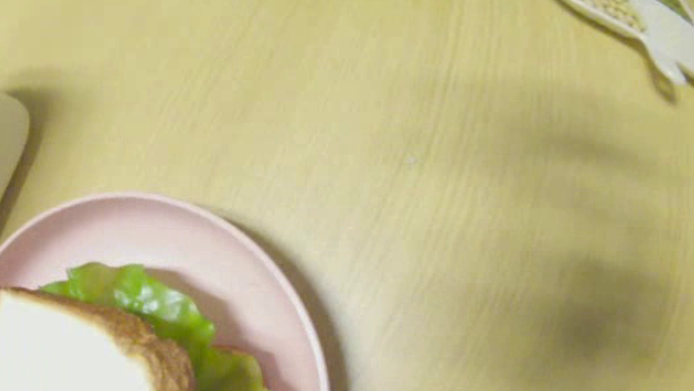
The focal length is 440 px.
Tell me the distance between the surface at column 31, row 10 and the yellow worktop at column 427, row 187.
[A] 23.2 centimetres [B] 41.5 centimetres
[B]
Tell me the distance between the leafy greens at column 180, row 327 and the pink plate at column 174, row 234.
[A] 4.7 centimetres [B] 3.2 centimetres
[A]
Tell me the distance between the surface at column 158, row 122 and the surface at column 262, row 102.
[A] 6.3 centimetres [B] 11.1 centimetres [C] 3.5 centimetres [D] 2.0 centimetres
[A]
